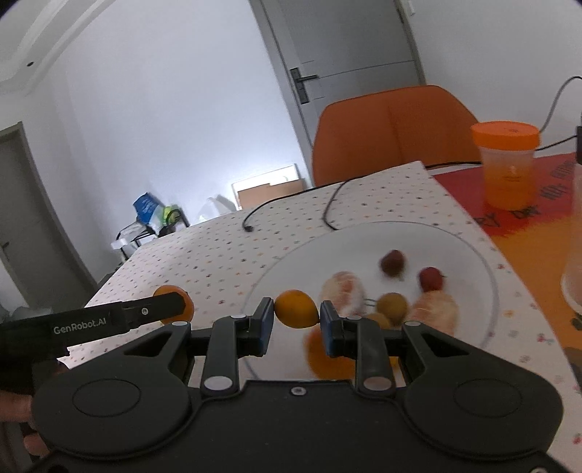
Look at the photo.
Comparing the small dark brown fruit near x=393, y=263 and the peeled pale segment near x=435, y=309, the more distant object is the small dark brown fruit.
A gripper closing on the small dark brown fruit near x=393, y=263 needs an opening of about 2.5 centimetres.
